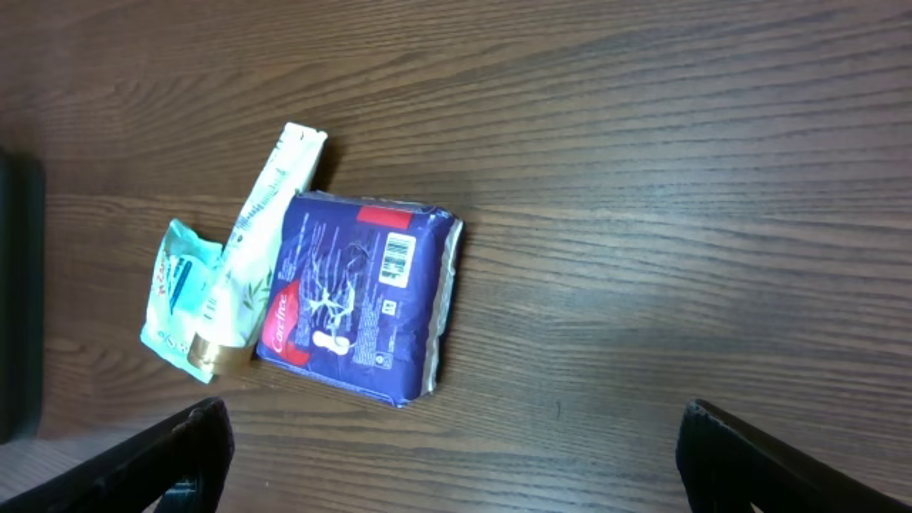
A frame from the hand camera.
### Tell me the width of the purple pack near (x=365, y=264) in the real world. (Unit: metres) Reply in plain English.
roughly 0.124 meters

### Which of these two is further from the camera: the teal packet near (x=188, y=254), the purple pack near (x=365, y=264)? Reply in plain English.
The teal packet is further.

